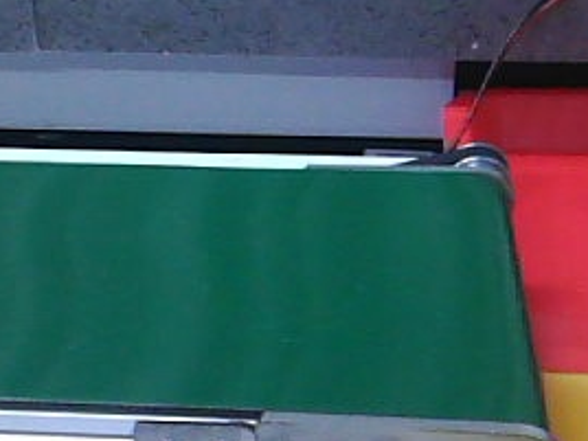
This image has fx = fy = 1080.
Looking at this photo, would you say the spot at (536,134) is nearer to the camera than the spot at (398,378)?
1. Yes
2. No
2

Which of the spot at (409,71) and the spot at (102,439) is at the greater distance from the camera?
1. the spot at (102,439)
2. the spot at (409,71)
2

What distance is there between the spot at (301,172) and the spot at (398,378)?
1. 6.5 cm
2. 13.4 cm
2

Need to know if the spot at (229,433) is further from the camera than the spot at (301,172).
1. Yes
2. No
2

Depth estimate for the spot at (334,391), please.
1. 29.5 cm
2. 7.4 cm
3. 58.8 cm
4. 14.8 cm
1

